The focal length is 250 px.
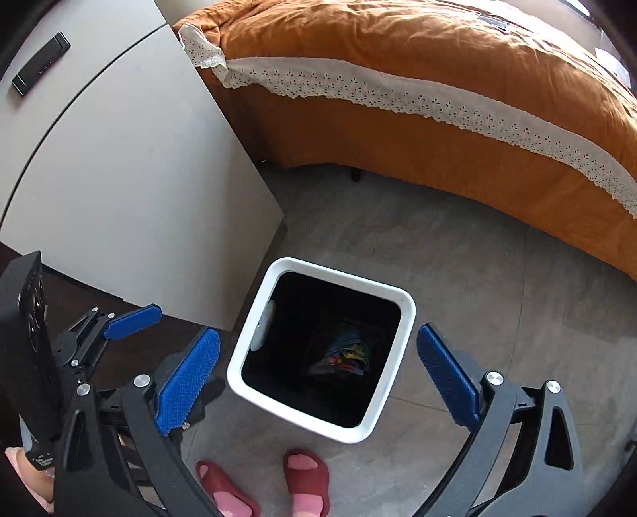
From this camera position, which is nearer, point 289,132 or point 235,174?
point 235,174

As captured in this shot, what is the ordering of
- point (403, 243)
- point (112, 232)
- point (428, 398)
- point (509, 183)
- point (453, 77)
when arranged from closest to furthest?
point (112, 232)
point (453, 77)
point (509, 183)
point (428, 398)
point (403, 243)

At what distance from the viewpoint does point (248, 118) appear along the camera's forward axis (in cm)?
48.8

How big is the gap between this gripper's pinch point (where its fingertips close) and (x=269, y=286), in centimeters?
21.4

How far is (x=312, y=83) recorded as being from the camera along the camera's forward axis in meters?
0.349

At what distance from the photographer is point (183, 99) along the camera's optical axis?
9.68 inches

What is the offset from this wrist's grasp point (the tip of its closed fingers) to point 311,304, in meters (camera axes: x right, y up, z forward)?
(-0.013, -0.051, 0.372)

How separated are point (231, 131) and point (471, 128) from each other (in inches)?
16.19

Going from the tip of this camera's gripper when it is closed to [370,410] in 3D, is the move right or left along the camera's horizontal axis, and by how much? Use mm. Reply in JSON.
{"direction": "right", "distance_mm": 61}

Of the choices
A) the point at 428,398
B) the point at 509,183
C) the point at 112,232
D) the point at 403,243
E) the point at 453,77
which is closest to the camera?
the point at 112,232

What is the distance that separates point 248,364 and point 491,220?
2.333ft

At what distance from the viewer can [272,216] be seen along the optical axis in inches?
22.67

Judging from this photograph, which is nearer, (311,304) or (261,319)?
(261,319)

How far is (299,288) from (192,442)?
0.633m

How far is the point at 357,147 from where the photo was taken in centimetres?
49.5

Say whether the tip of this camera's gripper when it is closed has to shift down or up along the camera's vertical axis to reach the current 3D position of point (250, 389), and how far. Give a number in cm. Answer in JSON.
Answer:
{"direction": "down", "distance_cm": 13.2}

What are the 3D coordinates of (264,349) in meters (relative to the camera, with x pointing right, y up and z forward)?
(-0.083, -0.138, 0.359)

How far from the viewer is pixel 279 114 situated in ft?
1.488

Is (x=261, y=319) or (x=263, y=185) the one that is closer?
(x=261, y=319)

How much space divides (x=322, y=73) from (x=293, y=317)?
44.4 cm

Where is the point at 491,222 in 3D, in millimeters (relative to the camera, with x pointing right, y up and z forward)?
(508, 115, 575)

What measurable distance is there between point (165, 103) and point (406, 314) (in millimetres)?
413

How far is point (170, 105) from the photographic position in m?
0.233

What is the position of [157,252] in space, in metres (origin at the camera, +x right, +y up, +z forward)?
(-0.232, 0.013, 0.301)

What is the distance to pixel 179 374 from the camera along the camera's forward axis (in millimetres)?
69

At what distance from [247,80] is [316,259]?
0.470m

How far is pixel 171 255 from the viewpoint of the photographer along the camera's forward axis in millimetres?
328
